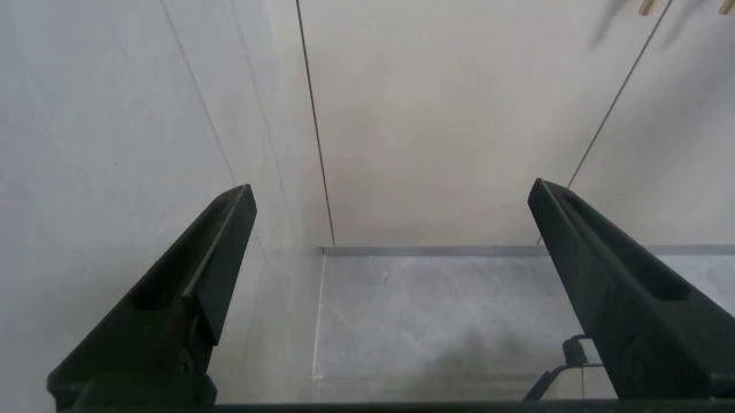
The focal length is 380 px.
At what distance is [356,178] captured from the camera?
22.70 inches

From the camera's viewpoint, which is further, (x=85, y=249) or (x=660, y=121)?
(x=660, y=121)

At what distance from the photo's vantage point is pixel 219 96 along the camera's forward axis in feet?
0.845

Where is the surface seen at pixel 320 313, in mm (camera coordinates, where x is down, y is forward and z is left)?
(208, 740, 89)

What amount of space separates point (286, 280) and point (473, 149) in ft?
1.042

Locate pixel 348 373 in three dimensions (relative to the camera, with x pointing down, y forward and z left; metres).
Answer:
(0.299, 0.675, 0.032)

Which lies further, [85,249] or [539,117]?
[539,117]

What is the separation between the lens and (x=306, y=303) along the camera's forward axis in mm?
610

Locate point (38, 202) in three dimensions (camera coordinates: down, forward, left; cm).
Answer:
(-0.2, 12.7, 11.3)

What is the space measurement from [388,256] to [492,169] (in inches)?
13.47

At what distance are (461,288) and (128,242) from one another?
0.696 meters

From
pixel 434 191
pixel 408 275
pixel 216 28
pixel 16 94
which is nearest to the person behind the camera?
pixel 16 94

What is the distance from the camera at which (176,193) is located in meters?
0.211

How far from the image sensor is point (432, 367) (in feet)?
2.225

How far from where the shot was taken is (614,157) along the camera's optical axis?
0.558m

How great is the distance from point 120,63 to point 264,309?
0.281m

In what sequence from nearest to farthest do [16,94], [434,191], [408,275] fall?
[16,94]
[434,191]
[408,275]

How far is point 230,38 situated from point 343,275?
1.936 ft

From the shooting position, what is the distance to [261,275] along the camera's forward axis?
374 mm

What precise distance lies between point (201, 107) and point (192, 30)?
44 mm

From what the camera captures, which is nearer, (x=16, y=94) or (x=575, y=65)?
(x=16, y=94)

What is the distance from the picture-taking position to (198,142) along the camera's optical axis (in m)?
0.232

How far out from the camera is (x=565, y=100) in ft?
1.558
